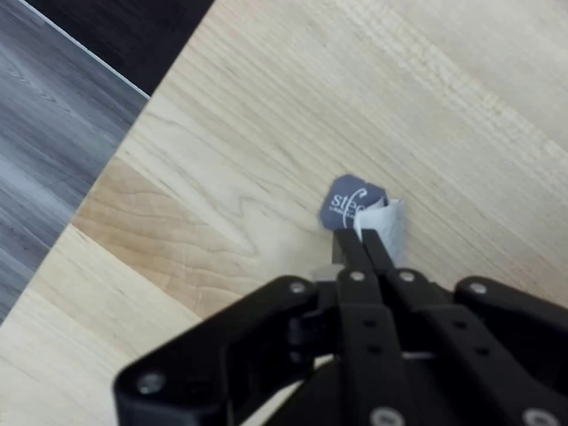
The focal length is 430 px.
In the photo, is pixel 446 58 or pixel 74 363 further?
pixel 74 363

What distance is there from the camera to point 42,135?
1065 mm

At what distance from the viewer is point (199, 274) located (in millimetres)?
215

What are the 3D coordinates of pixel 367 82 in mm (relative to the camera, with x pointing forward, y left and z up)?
(192, -37, 58)

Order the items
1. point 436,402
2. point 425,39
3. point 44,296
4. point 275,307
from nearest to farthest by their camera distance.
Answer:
point 436,402
point 275,307
point 425,39
point 44,296

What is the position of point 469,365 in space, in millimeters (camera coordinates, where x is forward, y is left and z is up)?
(85, -36, -30)

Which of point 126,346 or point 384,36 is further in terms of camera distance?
point 126,346

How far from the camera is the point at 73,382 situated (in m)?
0.231

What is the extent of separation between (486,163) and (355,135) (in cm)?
6.0

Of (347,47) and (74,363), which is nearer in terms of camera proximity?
(347,47)

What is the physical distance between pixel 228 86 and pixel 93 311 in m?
0.133

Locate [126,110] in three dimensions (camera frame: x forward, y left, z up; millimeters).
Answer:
(1041, 379, 247)

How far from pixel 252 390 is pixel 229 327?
17 millimetres

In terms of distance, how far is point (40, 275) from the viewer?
0.220 m

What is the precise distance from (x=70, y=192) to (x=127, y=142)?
3.294 feet

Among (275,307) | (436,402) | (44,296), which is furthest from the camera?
(44,296)

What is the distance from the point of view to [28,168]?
1.084 metres

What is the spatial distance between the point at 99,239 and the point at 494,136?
7.54 inches

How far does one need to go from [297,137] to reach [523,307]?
0.119 meters

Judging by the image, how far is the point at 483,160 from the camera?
19.7 centimetres

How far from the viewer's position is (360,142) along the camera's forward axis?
198mm

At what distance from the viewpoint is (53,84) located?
103.7 centimetres

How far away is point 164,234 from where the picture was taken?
211 mm
